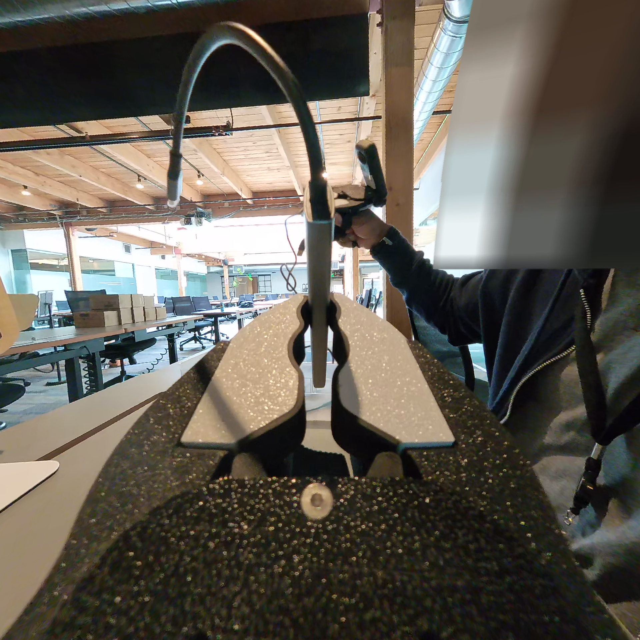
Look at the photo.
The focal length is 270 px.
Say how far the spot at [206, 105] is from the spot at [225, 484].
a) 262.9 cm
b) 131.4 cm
a)
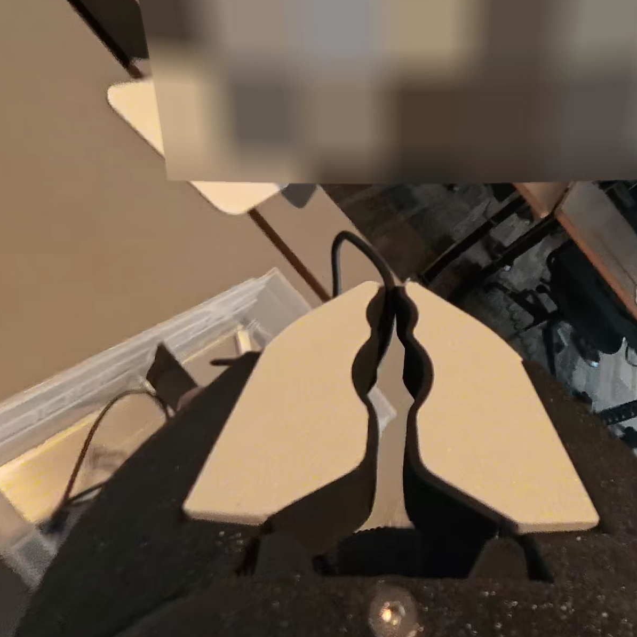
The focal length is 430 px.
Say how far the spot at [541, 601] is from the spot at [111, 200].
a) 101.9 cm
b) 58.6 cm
b)
